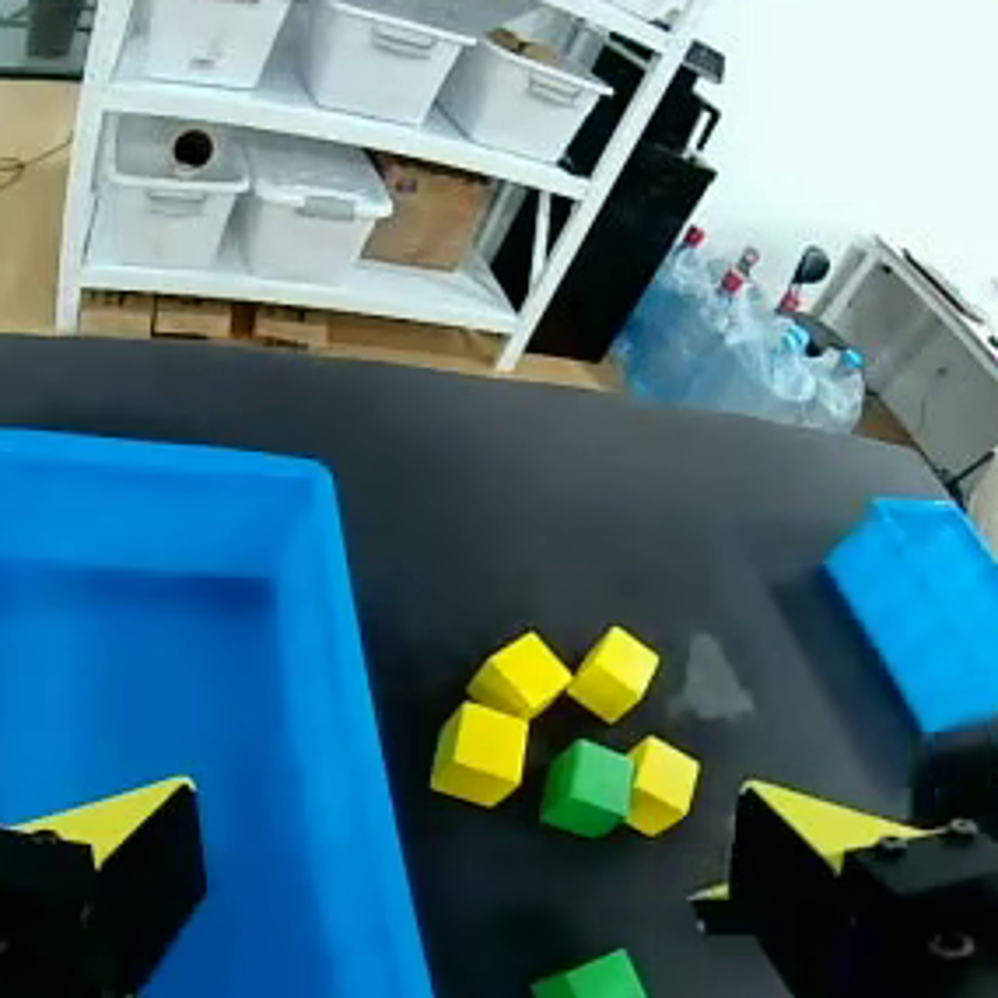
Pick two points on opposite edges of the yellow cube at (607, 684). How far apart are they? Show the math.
True size ≈ 4.1 cm
Opposite edges: (589, 710), (639, 642)
Size in pixels = √((639 − 589)² + (710 − 642)²) = 84 px
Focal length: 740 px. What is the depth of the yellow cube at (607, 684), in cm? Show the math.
Depth = focal length × true size / size in pixels = 740 × 4.1 / 84 = 36.1 cm
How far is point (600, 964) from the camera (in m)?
0.239
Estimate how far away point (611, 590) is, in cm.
42.5
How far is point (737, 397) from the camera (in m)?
1.827
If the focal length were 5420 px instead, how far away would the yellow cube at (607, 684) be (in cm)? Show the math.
Depth = focal length × true size / size in pixels = 5420 × 4.1 / 84 = 264.5 cm
